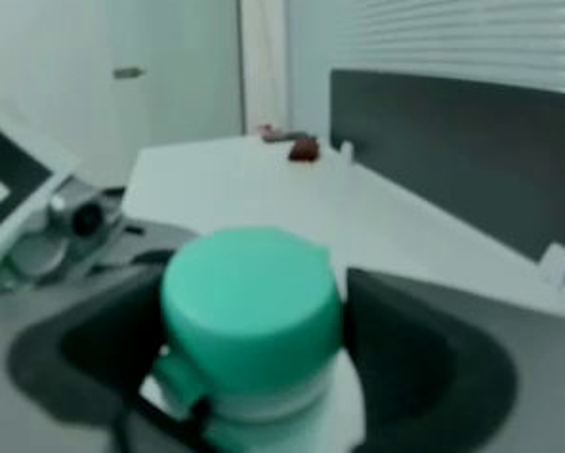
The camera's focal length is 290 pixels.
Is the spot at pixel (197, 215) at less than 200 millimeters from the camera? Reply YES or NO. NO
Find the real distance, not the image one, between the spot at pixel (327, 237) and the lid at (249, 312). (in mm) 438
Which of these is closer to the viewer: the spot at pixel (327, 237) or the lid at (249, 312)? lid at (249, 312)
